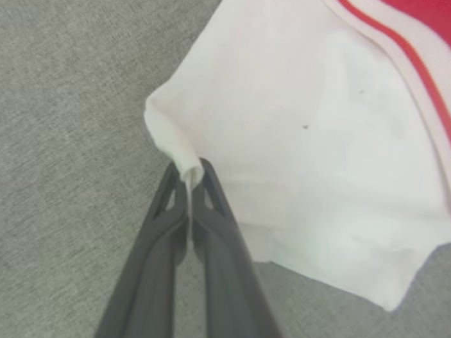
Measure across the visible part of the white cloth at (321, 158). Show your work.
Actual size ≈ 12.9 cm
Edges: (204, 30), (420, 267)
Size in pixels = √((420 - 204)² + (267 - 30)²) = 321 px
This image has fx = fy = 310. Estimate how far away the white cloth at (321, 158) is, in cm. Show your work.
Distance = focal length · actual size / size in pixels = 310 · 12.9 / 321 = 12.5 cm
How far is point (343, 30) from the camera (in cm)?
13.0
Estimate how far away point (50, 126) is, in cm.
12.9
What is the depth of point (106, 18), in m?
0.134
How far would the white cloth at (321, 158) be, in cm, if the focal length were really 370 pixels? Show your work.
Distance = focal length · actual size / size in pixels = 370 · 12.9 / 321 = 14.9 cm
